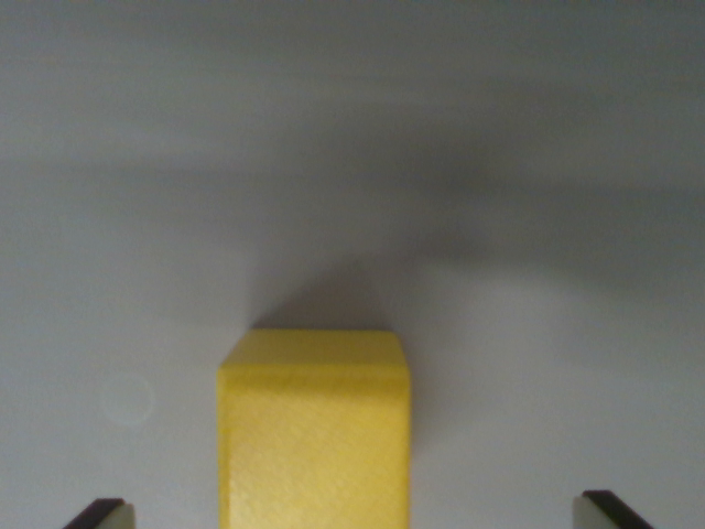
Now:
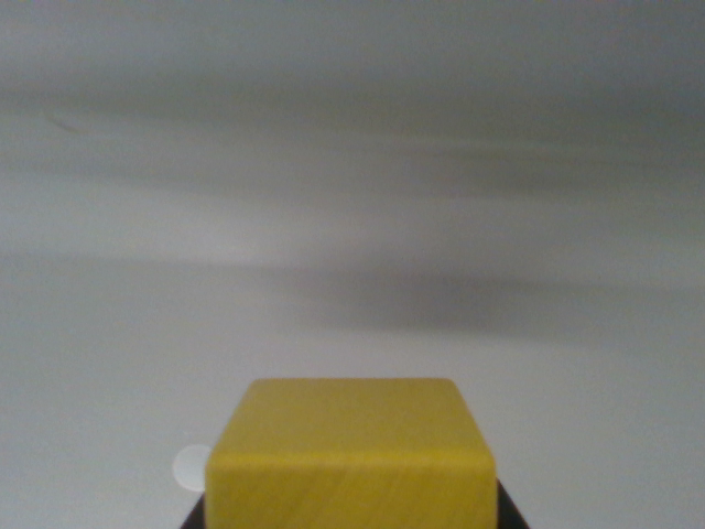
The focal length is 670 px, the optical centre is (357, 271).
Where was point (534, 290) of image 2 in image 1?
[488, 196]
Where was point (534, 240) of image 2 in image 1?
[487, 140]
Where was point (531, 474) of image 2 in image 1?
[489, 398]
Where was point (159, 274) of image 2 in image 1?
[77, 184]
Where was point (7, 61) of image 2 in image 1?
out of view
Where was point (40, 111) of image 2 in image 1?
out of view
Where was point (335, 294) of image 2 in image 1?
[272, 204]
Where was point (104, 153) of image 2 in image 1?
[13, 49]
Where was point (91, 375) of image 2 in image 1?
[8, 296]
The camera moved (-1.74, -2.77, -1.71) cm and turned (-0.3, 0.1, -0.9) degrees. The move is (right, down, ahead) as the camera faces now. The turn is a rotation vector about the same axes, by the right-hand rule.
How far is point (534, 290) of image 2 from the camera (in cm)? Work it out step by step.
Match in image 1: (488, 196)
Lens distortion: small
With the camera's turn undone = (488, 196) rotated by (0.3, -0.1, 0.9) degrees = (488, 195)
Disparity in y = 195 - 290 = -95 px
Pixels from centre = 195 - 271 = -76 px
Depth = (focal length * move down - pixels from centre * move ahead) / disparity = (670 * (-2.77) - (-76) * (-1.71)) / (-95) = (-1855.9 - 129.96) / (-95) = -1985.86 / (-95) = 20.9 cm
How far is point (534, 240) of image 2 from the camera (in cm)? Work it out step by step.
Match in image 1: (487, 140)
Lens distortion: small
With the camera's turn undone = (487, 140) rotated by (0.3, -0.1, 0.9) degrees = (488, 138)
Disparity in y = 138 - 240 = -102 px
Pixels from centre = 138 - 271 = -133 px
Depth = (focal length * move down - pixels from centre * move ahead) / disparity = (670 * (-2.77) - (-133) * (-1.71)) / (-102) = (-1855.9 - 227.43) / (-102) = -2083.33 / (-102) = 20.4 cm
